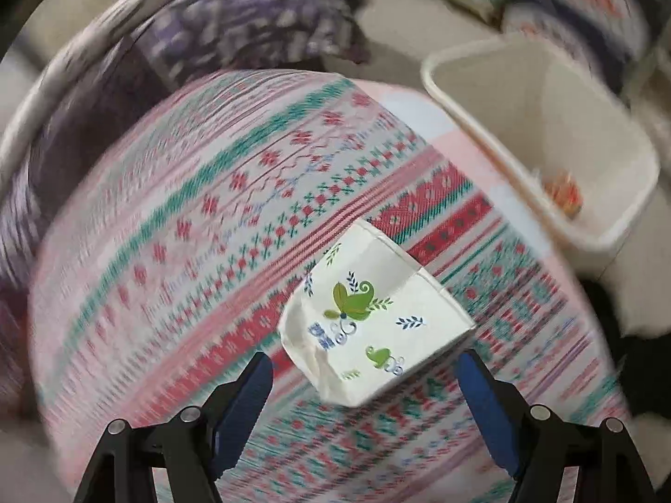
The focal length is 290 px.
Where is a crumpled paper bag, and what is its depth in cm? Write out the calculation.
Pixel: (371, 319)
Opposite edges: (306, 377), (423, 268)
Apparent span = √((423 − 306)² + (377 − 268)²) = 160 px
Physical span ≈ 7.6 cm
Distance from the camera = focal length × physical span / apparent span = 290 × 7.6 / 160 = 13.8 cm
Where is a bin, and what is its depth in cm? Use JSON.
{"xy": [557, 130], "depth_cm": 29.4}
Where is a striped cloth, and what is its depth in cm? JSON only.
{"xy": [195, 235], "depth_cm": 18.4}
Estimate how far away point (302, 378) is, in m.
0.16
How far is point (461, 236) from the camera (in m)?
0.17
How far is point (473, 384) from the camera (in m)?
0.10
